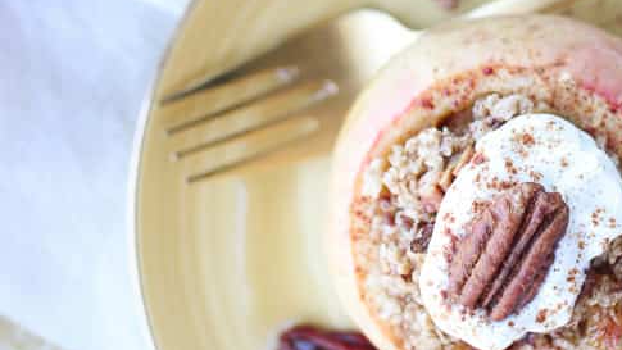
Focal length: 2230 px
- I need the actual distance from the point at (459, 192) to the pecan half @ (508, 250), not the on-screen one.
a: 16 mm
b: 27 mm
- a
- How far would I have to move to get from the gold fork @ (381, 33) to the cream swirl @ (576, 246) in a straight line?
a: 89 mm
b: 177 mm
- a
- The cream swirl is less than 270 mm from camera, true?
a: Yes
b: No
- b
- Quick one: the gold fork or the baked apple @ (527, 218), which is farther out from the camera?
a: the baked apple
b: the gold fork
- b
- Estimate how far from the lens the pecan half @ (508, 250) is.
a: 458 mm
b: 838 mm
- a
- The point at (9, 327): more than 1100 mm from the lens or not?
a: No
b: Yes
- a
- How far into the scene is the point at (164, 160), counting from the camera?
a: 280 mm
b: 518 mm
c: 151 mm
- b
